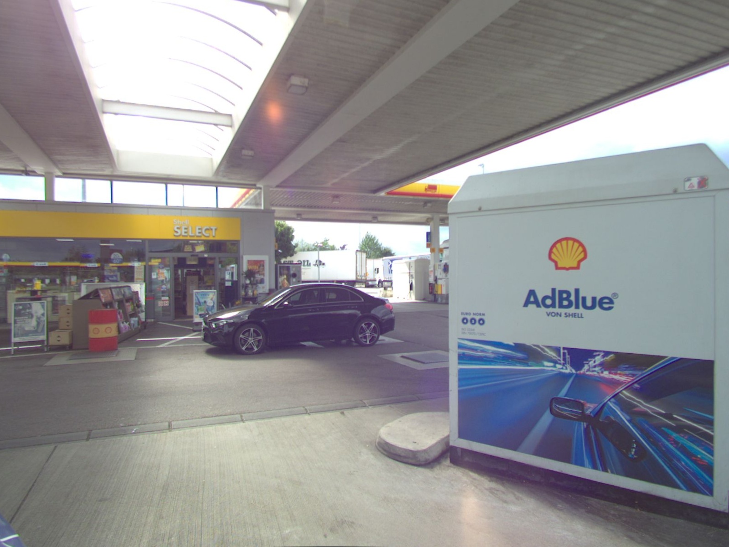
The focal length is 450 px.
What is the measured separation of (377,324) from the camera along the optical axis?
1056 cm

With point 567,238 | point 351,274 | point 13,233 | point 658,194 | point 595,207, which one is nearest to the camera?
point 658,194

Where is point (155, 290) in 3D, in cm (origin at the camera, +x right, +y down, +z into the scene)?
(-752, 59, 1581)

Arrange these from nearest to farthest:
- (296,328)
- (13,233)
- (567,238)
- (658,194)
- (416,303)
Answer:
(658,194)
(567,238)
(296,328)
(13,233)
(416,303)

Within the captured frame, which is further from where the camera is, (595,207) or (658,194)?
(595,207)

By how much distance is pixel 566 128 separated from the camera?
3.19 m

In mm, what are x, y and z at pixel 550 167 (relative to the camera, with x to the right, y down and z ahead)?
(1332, -736, 3370)

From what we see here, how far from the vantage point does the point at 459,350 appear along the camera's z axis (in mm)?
9779

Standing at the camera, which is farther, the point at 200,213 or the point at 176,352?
the point at 200,213

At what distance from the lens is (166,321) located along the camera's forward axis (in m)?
15.5

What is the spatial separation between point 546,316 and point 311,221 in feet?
84.6

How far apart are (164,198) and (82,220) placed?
276 cm

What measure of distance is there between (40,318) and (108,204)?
6141 millimetres

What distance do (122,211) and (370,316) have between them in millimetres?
9886

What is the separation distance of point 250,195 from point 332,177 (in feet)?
14.1

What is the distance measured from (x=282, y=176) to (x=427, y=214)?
1229cm

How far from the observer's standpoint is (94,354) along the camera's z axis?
9.34 meters

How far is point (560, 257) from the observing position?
10.8 ft

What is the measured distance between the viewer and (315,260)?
45367 mm

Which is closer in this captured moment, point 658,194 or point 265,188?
point 658,194

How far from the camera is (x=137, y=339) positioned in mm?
11493

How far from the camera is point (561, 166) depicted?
3325mm

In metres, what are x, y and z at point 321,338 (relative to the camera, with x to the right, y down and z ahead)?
(-0.96, 1.39, 9.97)
